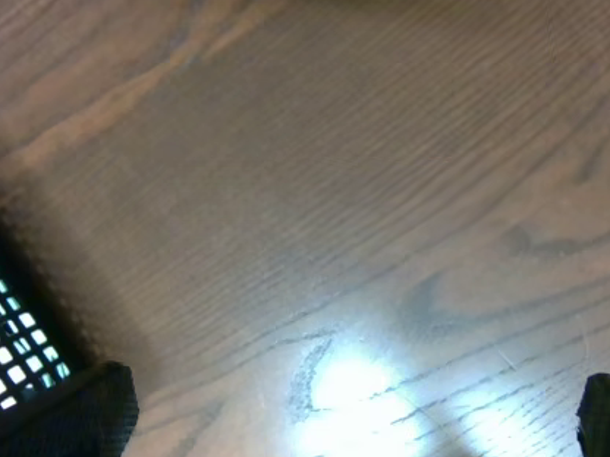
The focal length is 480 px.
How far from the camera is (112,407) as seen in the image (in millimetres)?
98

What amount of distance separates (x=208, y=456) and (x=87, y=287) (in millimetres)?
137

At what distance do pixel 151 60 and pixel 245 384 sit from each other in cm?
20.8

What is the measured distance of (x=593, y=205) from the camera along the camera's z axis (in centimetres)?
26.5

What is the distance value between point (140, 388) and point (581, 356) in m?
0.28

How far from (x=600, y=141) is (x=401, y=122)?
0.383 ft

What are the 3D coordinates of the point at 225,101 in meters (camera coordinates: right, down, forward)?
(-0.046, -0.075, 0.289)

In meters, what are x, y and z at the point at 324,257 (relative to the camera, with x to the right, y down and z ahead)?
(0.013, 0.018, 0.293)

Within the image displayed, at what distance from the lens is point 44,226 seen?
0.32m

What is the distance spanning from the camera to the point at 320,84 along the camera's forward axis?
10.98 inches

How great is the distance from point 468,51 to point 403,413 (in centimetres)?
22.6

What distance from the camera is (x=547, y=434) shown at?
28.8cm

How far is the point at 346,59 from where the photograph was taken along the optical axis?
27.5 centimetres

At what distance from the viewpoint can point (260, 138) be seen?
28.9 centimetres

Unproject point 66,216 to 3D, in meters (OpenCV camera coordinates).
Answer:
(-0.148, -0.008, 0.313)

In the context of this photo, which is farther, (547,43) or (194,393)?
(194,393)

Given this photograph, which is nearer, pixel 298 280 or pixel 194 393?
pixel 298 280

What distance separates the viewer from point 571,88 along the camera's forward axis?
25.8 cm

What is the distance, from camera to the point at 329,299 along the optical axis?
297mm

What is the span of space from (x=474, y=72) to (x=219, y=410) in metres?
0.27

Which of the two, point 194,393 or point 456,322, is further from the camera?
point 194,393
